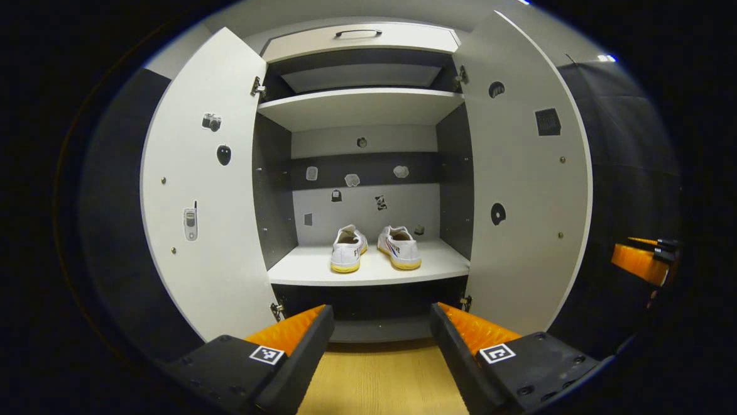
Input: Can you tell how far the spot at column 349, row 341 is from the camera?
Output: The camera is 39.4 cm from the spot at column 349, row 341.
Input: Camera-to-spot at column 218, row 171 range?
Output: Maybe 26.5 cm.
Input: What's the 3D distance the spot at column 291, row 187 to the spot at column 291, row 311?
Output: roughly 45.8 cm
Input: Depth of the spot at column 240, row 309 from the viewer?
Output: Depth: 27.1 cm.
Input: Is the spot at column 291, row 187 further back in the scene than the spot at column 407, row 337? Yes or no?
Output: Yes.
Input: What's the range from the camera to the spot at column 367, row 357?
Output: Close to 43.5 cm.
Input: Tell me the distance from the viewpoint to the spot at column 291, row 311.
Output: I'd estimate 48.7 cm.
